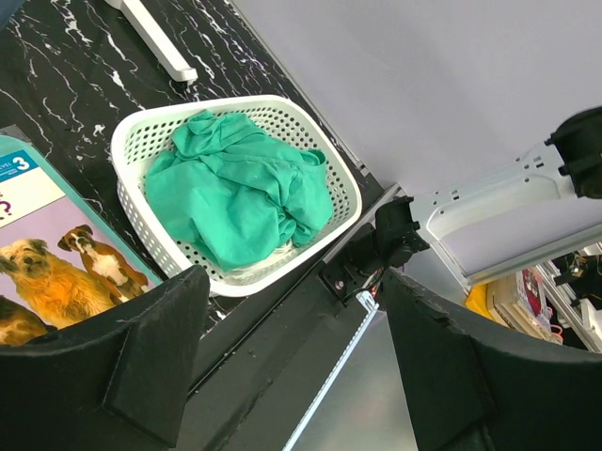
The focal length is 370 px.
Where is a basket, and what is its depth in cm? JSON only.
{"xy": [143, 135], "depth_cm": 42.4}
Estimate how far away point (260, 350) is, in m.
0.46
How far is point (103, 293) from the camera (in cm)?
37.5
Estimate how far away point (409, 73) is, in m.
0.77
